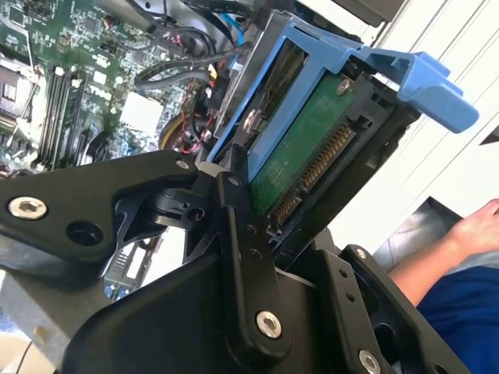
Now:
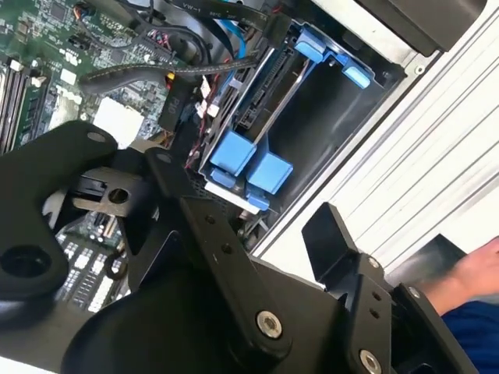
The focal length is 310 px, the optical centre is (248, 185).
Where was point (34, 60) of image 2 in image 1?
[73, 66]
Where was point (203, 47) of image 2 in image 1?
[209, 42]
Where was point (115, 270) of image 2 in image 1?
[146, 243]
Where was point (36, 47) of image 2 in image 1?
[73, 55]
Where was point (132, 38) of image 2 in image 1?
[151, 40]
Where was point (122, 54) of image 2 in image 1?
[143, 54]
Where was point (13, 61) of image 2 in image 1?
[57, 68]
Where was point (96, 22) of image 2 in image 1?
[121, 30]
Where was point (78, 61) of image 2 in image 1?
[107, 63]
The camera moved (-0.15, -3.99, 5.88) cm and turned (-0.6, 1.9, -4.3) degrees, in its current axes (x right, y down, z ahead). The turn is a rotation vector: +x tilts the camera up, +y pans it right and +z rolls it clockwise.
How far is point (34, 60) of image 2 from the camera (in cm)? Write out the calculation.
In image 1: (73, 66)
Lens distortion: small
Corrected for the turn = (73, 66) rotated by (0.6, -1.9, 4.3) degrees = (68, 46)
Shift in x = 68 - 34 = 34 px
Pixels from centre = 68 - 248 = -180 px
Depth = (focal length * move right - pixels from centre * move ahead) / shift = (310 * (-0.15) - (-180) * 5.88) / 34 = (-46.5 - (-1058.4)) / 34 = 1011.9 / 34 = 29.8 cm
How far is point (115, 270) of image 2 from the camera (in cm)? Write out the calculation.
In image 1: (146, 243)
Lens distortion: small
Corrected for the turn = (146, 243) rotated by (0.6, -1.9, 4.3) degrees = (131, 232)
Shift in y = 232 - 270 = -38 px
Pixels from centre = 232 - 185 = 47 px
Depth = (focal length * move down - pixels from centre * move ahead) / shift = (310 * (-3.99) - 47 * 5.88) / (-38) = (-1236.9 - 276.36) / (-38) = -1513.26 / (-38) = 39.8 cm
